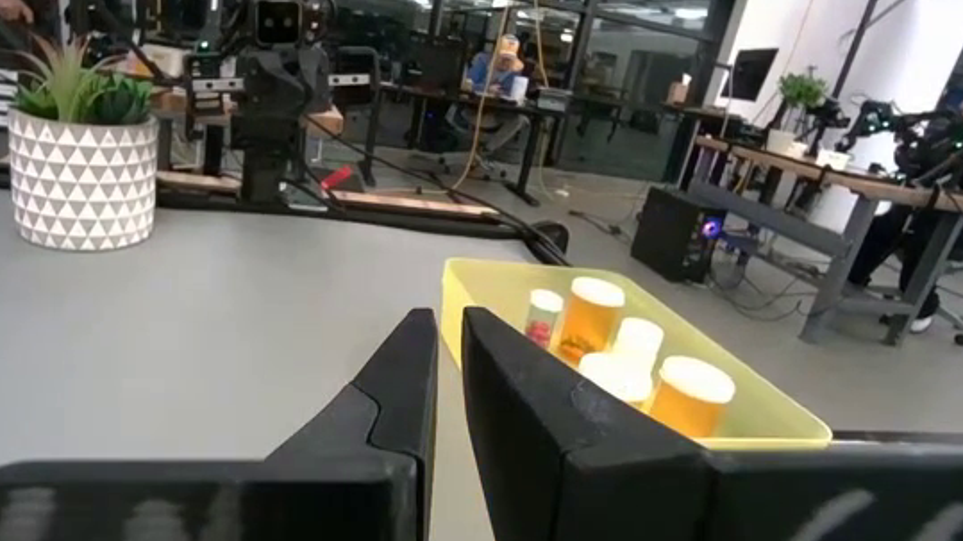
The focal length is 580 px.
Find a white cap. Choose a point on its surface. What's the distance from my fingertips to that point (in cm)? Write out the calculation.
Where the fingertips would meet: pixel (459, 338), depth ≈ 10.9 cm
White cap: pixel (595, 290), depth ≈ 50.8 cm
Forward = object depth - fingertip depth = 50.8 - 10.9 = 39.9 cm
Right of the fingertips ≈ 15.9 cm
Down from the fingertips ≈ 2.6 cm
Straight-line distance = sqrt(forward^2 + right^2 + down^2) = sqrt(39.9^2 + 15.9^2 + 2.6^2) = 43.0 cm
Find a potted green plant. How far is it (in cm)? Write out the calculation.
Pixel: (79, 120)
Opposite edges: (82, 41), (82, 250)
Span in the image = 250 - 41 = 209 px
True span ≈ 19.8 cm
Depth = focal length * true span / span in the image = 580 * 19.8 / 209 = 54.9 cm
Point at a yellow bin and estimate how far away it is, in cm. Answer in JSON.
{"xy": [767, 424], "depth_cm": 38.2}
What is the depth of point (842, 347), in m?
2.879
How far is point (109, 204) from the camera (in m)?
0.549
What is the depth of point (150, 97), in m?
0.600
